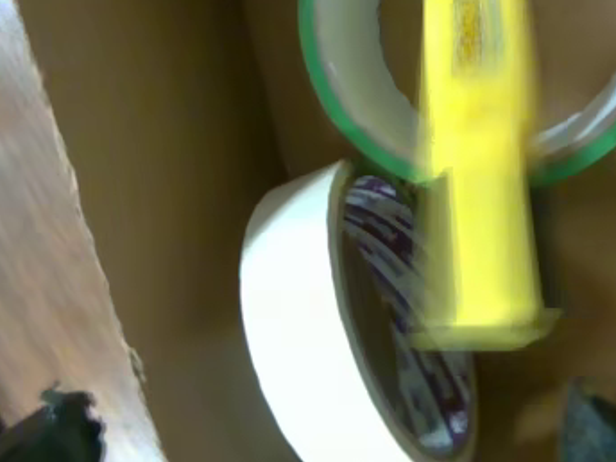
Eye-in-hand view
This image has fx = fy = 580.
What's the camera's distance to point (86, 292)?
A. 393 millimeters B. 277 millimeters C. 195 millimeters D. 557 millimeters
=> B
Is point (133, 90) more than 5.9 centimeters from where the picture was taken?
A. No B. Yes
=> B
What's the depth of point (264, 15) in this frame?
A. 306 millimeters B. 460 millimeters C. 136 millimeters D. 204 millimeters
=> D
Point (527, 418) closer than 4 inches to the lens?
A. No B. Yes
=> A
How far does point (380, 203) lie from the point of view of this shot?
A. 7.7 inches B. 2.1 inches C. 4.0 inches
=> A
